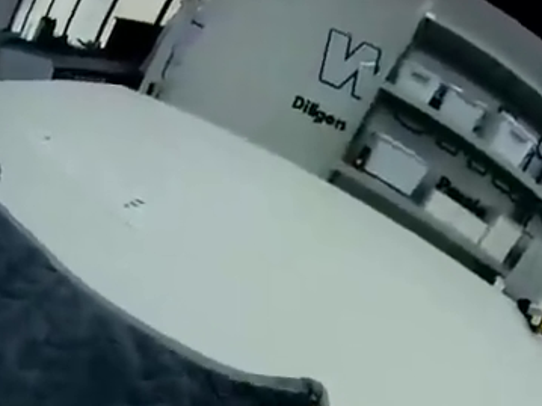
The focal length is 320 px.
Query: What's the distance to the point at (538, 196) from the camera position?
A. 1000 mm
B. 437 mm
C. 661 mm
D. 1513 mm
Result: D.
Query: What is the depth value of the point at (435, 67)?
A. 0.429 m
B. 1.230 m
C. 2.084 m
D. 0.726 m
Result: C.
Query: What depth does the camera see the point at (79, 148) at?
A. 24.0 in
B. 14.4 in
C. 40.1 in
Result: B.
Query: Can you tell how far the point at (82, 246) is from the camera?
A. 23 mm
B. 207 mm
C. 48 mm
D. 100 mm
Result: B.
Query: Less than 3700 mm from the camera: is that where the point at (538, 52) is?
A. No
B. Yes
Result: B.
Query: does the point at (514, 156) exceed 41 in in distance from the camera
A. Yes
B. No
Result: A.
